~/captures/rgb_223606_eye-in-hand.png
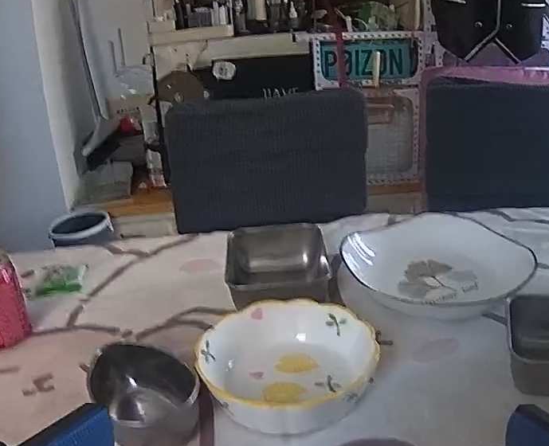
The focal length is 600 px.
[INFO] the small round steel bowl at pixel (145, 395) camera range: 19.6 inches
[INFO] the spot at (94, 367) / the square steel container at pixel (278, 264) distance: 11.0 inches
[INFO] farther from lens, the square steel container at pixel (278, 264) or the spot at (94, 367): the square steel container at pixel (278, 264)
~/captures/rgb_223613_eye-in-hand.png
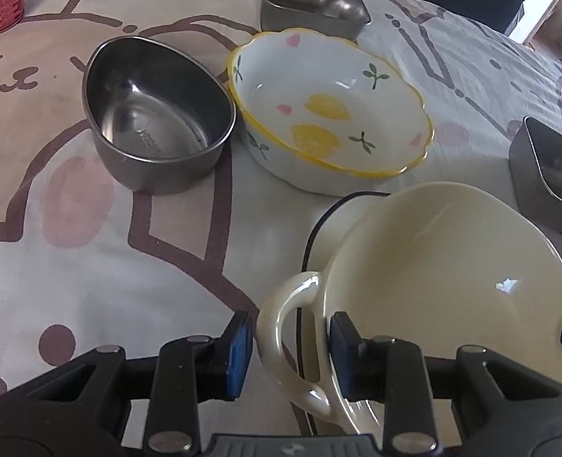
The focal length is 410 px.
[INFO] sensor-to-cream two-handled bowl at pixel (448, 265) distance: 8.3 inches
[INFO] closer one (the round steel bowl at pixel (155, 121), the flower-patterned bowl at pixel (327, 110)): the round steel bowl
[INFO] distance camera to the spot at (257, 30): 14.3 inches
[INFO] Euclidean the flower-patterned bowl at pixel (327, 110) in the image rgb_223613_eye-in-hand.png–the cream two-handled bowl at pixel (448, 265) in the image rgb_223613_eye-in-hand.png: 6.3 inches
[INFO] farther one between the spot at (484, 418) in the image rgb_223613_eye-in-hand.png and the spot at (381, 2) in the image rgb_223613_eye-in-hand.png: the spot at (381, 2) in the image rgb_223613_eye-in-hand.png
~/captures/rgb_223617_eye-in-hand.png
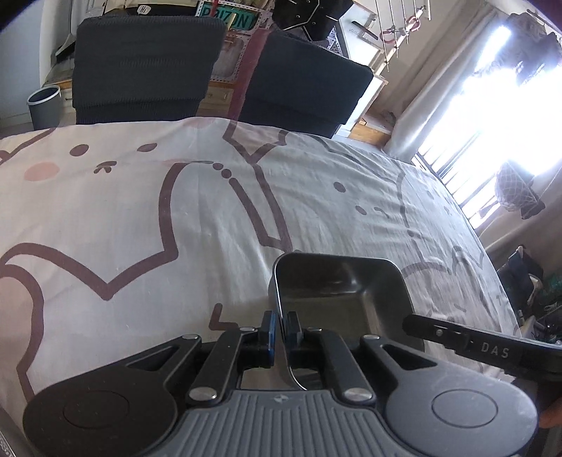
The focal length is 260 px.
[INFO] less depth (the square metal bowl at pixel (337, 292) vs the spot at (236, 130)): the square metal bowl at pixel (337, 292)
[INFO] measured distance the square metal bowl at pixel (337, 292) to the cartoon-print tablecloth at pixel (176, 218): 6.5 inches
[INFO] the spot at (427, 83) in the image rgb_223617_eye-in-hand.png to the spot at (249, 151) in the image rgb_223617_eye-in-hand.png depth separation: 63.2 inches
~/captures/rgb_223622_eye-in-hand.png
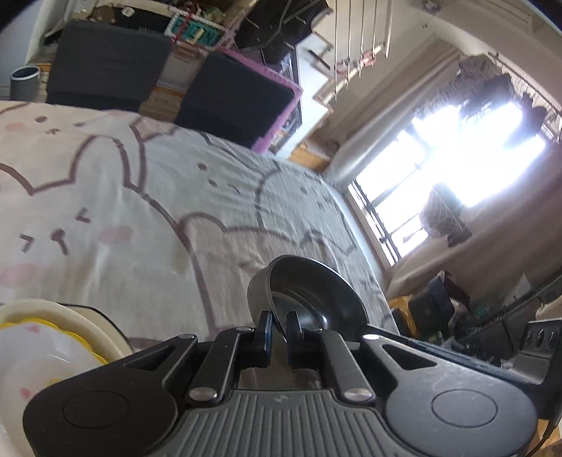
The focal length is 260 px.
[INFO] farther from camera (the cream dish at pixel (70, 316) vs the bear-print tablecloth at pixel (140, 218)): the bear-print tablecloth
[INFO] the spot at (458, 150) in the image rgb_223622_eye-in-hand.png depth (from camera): 75.5 inches
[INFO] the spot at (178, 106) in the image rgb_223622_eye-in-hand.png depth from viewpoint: 66.6 inches
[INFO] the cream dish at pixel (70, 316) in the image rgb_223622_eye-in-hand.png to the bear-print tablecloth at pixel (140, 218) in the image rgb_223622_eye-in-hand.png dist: 7.8 inches
